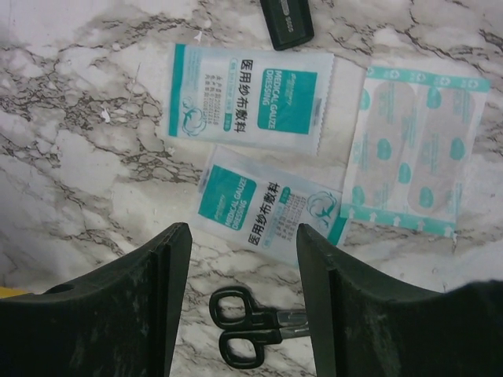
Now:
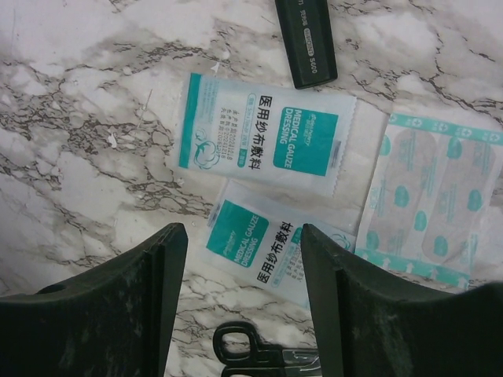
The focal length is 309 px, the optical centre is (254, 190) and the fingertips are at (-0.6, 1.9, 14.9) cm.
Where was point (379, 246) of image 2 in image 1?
[365, 201]
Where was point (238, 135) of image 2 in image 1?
[223, 100]
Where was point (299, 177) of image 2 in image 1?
[283, 137]
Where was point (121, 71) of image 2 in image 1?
[110, 48]
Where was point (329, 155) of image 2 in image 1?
[311, 112]
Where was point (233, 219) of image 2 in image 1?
[222, 183]
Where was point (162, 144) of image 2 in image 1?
[152, 116]
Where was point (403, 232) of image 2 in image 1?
[388, 185]
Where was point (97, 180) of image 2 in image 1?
[93, 155]
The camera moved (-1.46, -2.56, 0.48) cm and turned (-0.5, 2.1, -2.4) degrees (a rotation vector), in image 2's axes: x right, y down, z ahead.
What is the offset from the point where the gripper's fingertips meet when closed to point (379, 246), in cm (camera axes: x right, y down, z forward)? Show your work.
Match in image 1: (365, 201)
Lens distortion: small
Without the rotation = (365, 201) rotated by (0.5, -2.1, 2.4) degrees = (352, 203)
Shift in y = 203 - 246 = -43 px
Pixels from centre = 203 - 190 = 13 px
Depth = (focal length * move down - pixels from centre * move ahead) / shift = (309 * (-2.56) - 13 * 0.48) / (-43) = (-791.04 - 6.24) / (-43) = -797.28 / (-43) = 18.5 cm
Right of the camera = (x - centre x) * depth / focal length = (379 - 254) * 18.5 / 309 = 7.5 cm
Down from the camera = (y - centre y) * depth / focal length = (246 - 190) * 18.5 / 309 = 3.4 cm
From the fingertips = (right, down, depth) - fingertips = (7.5, 3.4, 18.5) - (-0.6, 1.9, 14.9) = (8.1, 1.5, 3.6) cm
Between the fingers? no
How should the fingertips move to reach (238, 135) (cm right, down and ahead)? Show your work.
Match in image 1: (223, 100)
Lens distortion: small
Without the rotation = (223, 100) rotated by (0.5, -2.1, 2.4) degrees = (215, 95)
Shift in y = 95 - 135 = -40 px
Pixels from centre = 95 - 190 = -95 px
Depth = (focal length * move down - pixels from centre * move ahead) / shift = (309 * (-2.56) - (-95) * 0.48) / (-40) = (-791.04 - (-45.6)) / (-40) = -745.44 / (-40) = 18.6 cm
Right of the camera = (x - centre x) * depth / focal length = (238 - 254) * 18.6 / 309 = -1.0 cm
Down from the camera = (y - centre y) * depth / focal length = (135 - 190) * 18.6 / 309 = -3.3 cm
From the fingertips = (right, down, depth) - fingertips = (-1.0, -3.3, 18.6) - (-0.6, 1.9, 14.9) = (-0.4, -5.2, 3.7) cm
Between the fingers? no
